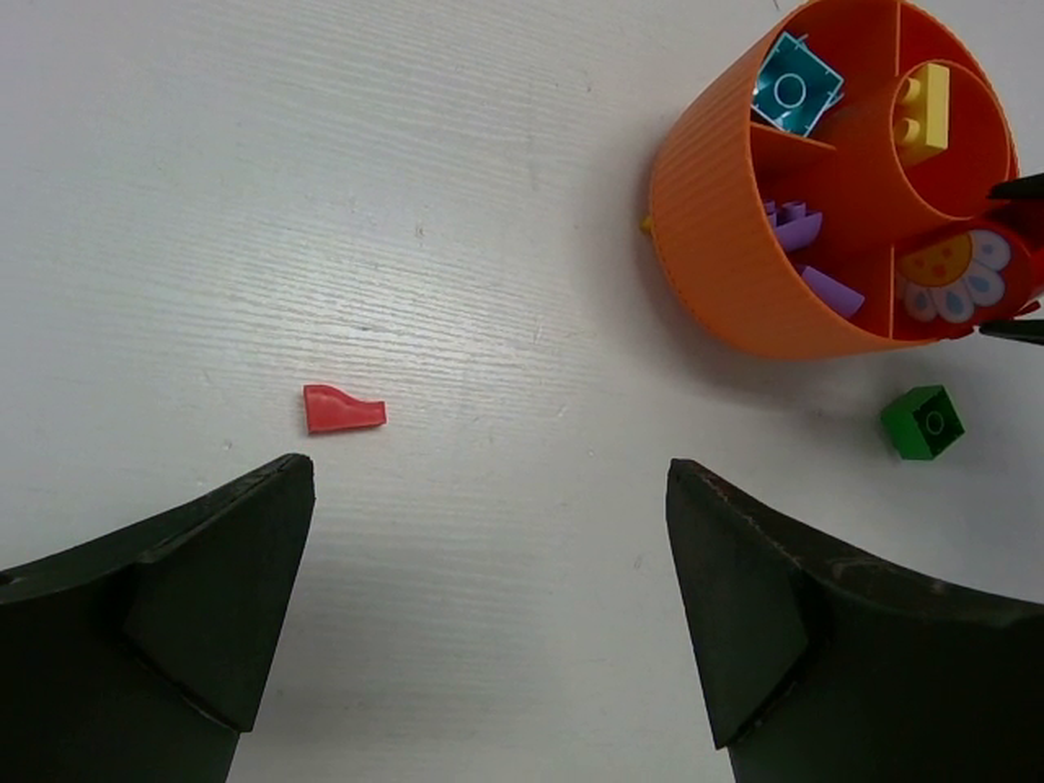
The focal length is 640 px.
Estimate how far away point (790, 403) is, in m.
0.353
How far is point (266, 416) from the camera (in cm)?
26.8
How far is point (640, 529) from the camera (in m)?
0.319
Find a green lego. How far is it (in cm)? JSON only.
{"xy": [922, 423], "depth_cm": 35.9}
